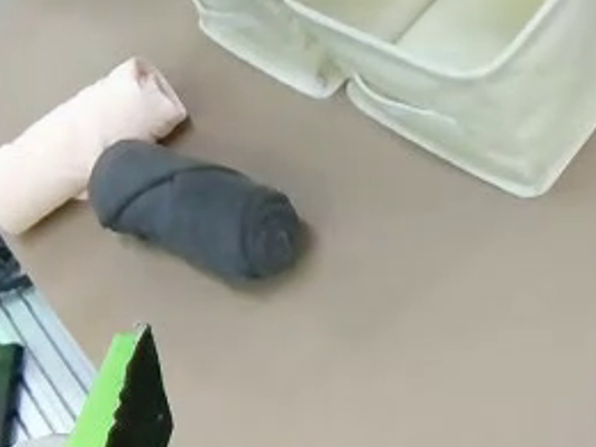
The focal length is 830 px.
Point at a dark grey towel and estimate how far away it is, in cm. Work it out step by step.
Location: (193, 207)
Opposite edges: (178, 253), (217, 165)
Span in the image = √((217 - 178)² + (253 - 165)²) = 96 px
Physical span ≈ 7.6 cm
Depth = focal length · physical span / span in the image = 830 · 7.6 / 96 = 65.7 cm
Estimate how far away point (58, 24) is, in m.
1.00
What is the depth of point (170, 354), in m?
0.65
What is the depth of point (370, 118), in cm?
71.3
